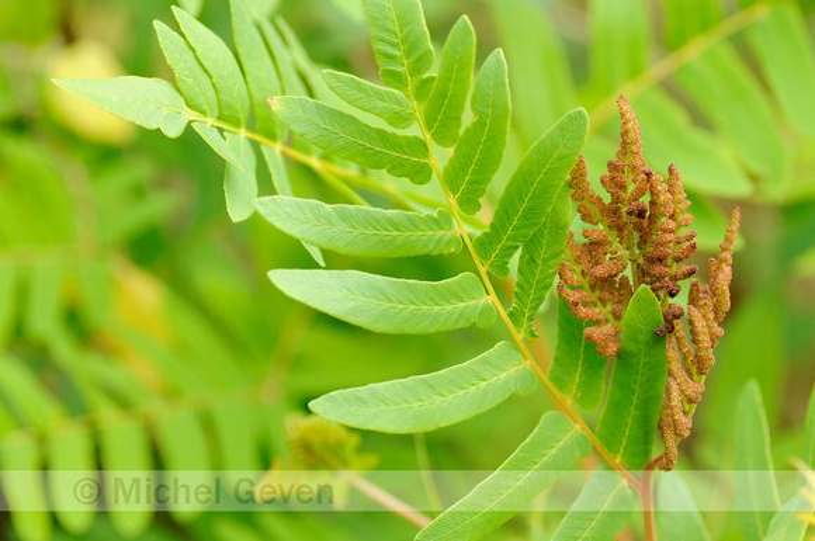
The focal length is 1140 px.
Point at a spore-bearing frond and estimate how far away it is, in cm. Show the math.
Position in the image: (651, 262)
Edge pixels: (620, 96), (673, 464)
Apparent size = √((673 − 620)² + (464 − 96)²) = 372 px
True size ≈ 8.4 cm
Distance from the camera = focal length × true size / apparent size = 1140 × 8.4 / 372 = 25.7 cm
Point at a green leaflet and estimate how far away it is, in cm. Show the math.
Position in the image: (389, 300)
Edge pixels: (271, 280), (493, 311)
Apparent size = √((493 − 271)² + (311 − 280)²) = 224 px
True size ≈ 5.0 cm
Distance from the camera = focal length × true size / apparent size = 1140 × 5.0 / 224 = 25.4 cm
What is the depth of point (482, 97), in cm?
26.1
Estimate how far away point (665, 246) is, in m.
0.252
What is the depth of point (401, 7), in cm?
25.5
